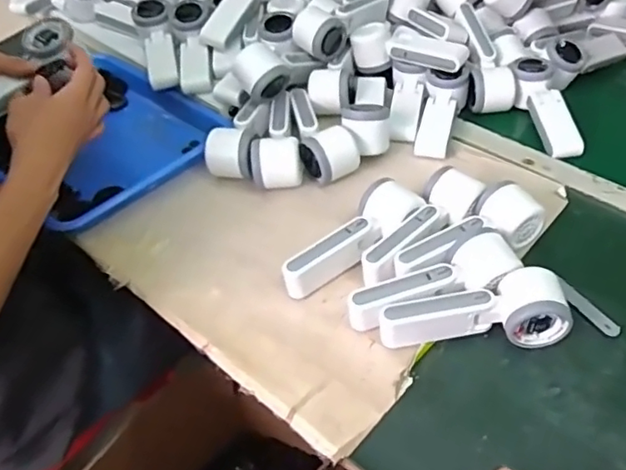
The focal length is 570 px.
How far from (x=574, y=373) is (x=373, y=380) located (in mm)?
179

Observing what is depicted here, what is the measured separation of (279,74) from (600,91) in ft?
1.756

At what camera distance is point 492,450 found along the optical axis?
44.6cm

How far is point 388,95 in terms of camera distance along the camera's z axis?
780 millimetres

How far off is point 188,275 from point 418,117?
0.352m

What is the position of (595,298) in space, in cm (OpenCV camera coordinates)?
(27.5, 6.2, 53.1)

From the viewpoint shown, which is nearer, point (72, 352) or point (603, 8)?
point (72, 352)

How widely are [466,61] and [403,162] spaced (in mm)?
189

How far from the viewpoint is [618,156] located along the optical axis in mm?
968

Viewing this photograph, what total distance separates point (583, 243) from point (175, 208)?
1.522 feet

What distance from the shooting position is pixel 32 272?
725 mm

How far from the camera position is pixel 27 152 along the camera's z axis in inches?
23.27

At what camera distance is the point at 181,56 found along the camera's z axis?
2.747 ft

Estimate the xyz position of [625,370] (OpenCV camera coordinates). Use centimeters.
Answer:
(27.7, 12.0, 48.1)

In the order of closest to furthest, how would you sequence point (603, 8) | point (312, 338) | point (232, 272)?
point (312, 338), point (232, 272), point (603, 8)

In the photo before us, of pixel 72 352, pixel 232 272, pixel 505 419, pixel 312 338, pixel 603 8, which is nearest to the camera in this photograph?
pixel 505 419

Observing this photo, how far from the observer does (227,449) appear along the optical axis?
110.8 centimetres

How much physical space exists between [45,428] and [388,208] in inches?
18.36

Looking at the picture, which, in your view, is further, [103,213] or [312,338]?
[103,213]

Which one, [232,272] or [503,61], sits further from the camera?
[503,61]

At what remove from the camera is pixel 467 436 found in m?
0.458

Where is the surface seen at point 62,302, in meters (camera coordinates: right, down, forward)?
(-0.300, 0.082, 0.727)

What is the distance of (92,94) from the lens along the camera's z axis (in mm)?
651
